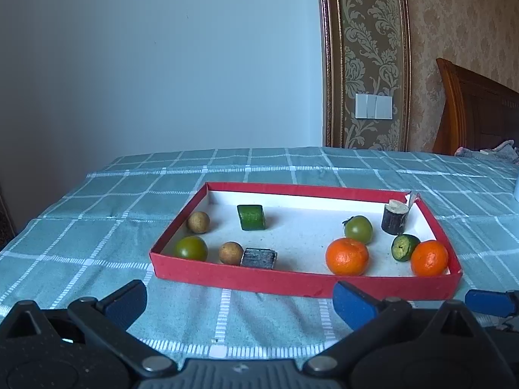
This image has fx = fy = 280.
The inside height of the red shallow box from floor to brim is 3.1 cm.
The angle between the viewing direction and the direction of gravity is 66°.
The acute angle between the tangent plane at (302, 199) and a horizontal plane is 69°.
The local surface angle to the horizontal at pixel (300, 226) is 2°.
